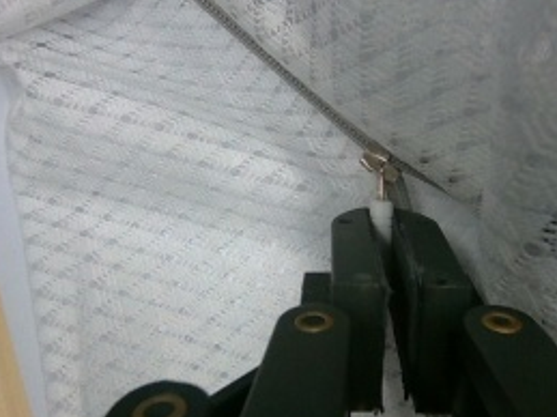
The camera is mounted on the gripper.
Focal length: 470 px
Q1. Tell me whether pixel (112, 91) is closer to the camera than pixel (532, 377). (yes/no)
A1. no

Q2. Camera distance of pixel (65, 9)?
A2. 0.143m

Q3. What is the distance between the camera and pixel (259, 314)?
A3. 0.123m

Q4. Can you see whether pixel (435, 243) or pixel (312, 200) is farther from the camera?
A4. pixel (312, 200)

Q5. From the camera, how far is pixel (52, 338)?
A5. 0.135m

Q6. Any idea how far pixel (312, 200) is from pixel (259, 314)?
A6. 0.033m

